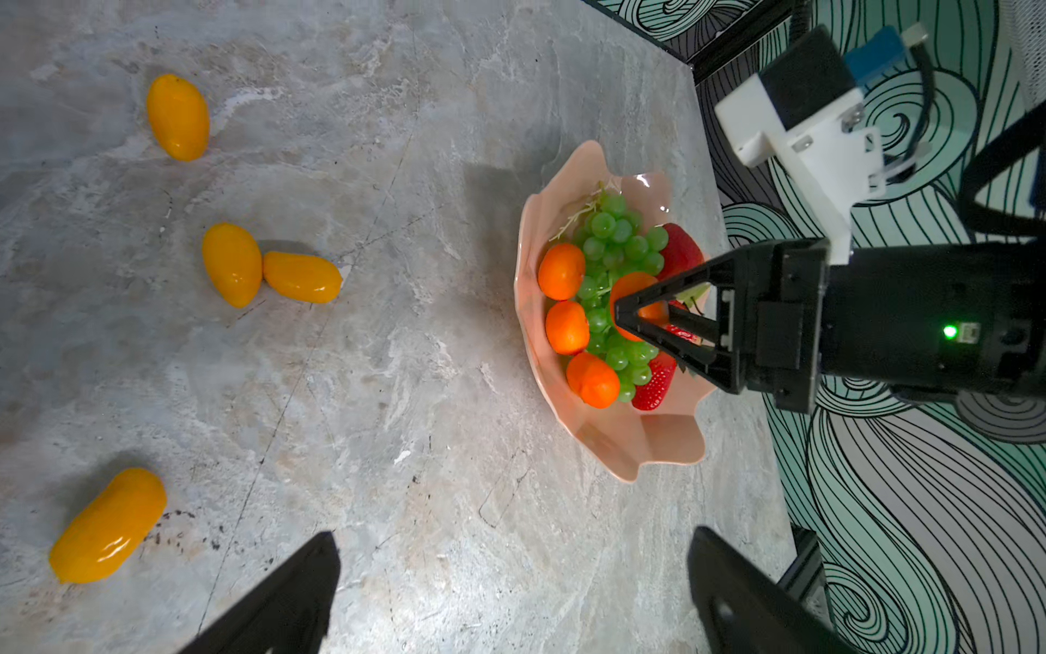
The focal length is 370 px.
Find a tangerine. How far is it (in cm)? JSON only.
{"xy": [561, 271], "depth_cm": 27.7}
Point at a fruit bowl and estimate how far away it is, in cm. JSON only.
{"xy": [630, 437], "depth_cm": 29.0}
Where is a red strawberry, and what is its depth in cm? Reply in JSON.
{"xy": [648, 398], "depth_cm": 31.0}
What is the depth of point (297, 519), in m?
0.196
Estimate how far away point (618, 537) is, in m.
0.325
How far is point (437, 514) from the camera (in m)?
0.238
